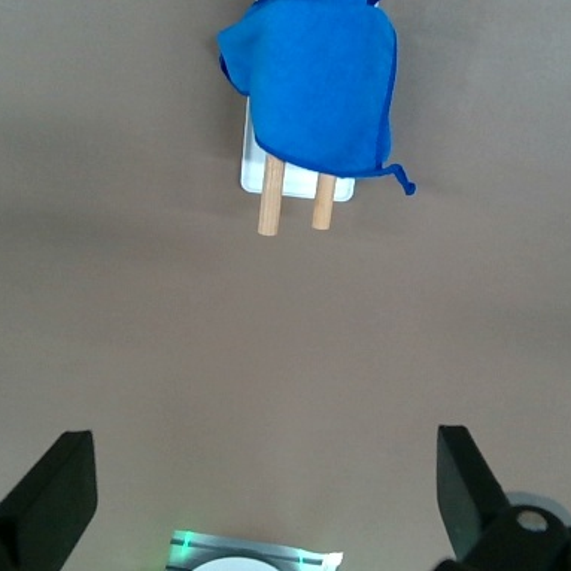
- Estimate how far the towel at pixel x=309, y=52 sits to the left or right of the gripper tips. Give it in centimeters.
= right: 1.2
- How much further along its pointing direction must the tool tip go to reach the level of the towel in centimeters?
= 22.9
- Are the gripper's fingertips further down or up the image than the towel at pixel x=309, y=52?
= down
